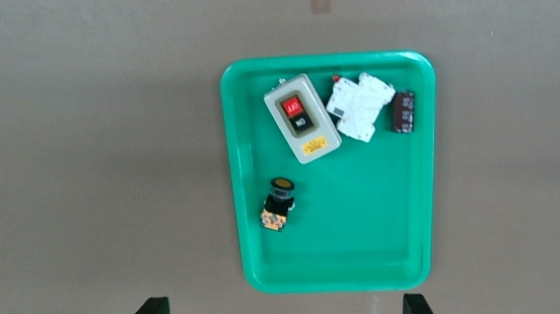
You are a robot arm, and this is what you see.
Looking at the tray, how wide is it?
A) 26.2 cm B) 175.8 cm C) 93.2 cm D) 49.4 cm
A) 26.2 cm
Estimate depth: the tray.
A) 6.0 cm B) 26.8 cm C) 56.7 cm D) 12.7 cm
C) 56.7 cm
